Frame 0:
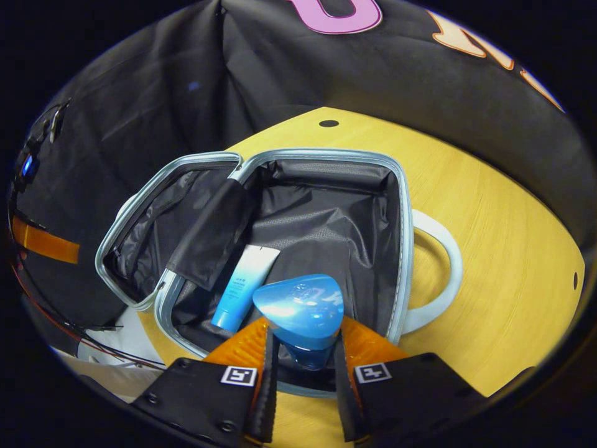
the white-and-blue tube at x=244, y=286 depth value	20.7cm
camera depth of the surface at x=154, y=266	22.0cm
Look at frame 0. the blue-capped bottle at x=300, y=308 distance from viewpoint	8.6cm
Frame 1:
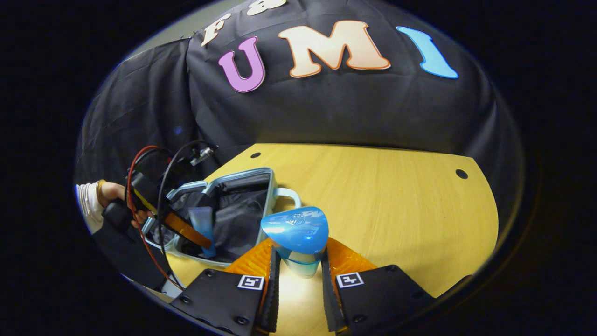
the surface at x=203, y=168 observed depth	106.0cm
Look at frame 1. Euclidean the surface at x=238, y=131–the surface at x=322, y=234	89.1cm
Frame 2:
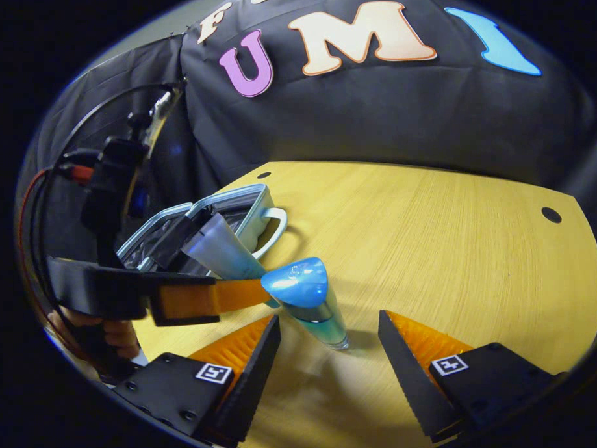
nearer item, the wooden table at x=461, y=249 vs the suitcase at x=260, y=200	the wooden table
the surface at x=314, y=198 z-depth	50.3cm
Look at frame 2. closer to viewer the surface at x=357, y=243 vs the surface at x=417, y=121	the surface at x=357, y=243
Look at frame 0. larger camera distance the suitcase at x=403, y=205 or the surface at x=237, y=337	the suitcase at x=403, y=205
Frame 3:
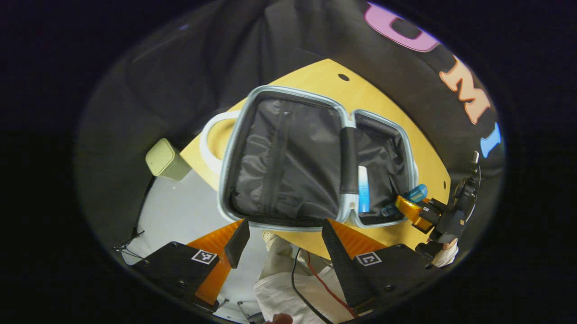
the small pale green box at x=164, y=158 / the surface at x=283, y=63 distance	95.2cm
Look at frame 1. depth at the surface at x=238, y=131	82.3cm
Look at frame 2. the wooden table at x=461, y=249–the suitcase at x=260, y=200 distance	36.7cm
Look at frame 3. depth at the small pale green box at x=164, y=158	62.0cm
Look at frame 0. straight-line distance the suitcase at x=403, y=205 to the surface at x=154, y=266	32.2cm
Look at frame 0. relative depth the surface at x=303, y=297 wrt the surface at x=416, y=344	-7.2cm
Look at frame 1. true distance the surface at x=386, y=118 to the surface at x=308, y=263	54.8cm
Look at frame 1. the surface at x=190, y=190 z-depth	44.3cm
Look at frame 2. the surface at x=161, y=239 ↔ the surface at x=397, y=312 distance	45.8cm
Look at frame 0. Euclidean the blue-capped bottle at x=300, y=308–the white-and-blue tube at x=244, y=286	14.0cm
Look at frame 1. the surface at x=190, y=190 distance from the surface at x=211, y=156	73.3cm
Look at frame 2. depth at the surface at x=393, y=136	47.4cm
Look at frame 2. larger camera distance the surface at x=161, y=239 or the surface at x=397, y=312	the surface at x=161, y=239
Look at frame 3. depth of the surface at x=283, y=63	66.2cm
